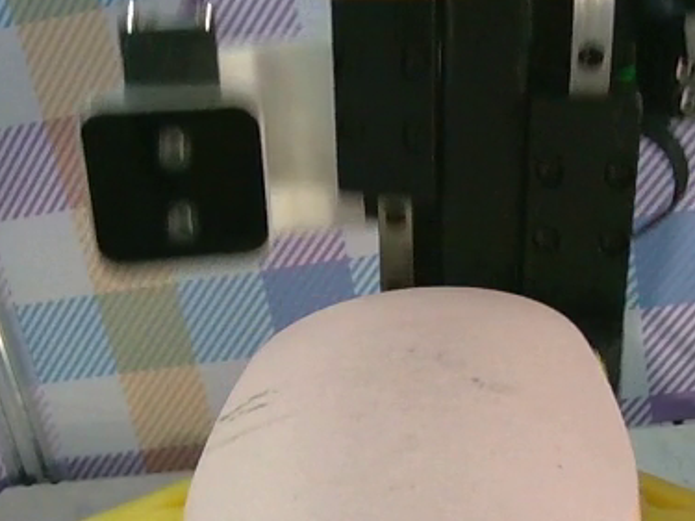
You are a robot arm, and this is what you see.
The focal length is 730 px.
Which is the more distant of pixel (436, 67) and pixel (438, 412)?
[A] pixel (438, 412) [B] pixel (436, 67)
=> [B]
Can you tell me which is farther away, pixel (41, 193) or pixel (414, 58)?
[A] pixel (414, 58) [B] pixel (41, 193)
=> [B]
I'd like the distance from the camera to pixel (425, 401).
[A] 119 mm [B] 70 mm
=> [B]
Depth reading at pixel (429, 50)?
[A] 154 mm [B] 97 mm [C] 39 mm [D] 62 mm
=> [A]
